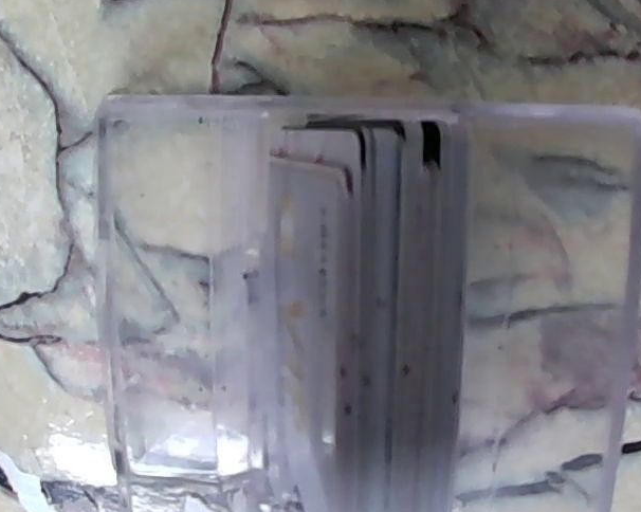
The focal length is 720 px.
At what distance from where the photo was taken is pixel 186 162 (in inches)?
7.01

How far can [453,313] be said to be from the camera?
11.6 cm

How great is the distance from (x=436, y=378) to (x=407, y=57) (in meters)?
0.088

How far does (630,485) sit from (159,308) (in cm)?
14.4

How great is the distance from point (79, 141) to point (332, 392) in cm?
10.4

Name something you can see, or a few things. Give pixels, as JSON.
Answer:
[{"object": "clear stand", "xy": [554, 294]}]

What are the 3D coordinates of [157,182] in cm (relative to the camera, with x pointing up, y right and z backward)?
(1.8, -4.2, -17.9)

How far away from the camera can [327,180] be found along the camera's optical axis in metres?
0.115

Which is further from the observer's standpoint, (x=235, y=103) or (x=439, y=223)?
(x=235, y=103)

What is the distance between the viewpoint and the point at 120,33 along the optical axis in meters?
0.173

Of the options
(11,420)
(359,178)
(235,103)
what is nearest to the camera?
(359,178)

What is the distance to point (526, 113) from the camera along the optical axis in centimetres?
17.1

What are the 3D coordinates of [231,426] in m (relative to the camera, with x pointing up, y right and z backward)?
(-0.047, -0.025, -0.190)

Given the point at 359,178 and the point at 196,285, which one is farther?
the point at 196,285

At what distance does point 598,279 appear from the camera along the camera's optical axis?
7.00 inches

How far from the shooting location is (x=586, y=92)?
17.0 cm

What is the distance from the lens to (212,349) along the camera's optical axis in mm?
186

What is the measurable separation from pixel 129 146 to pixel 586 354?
0.435 feet
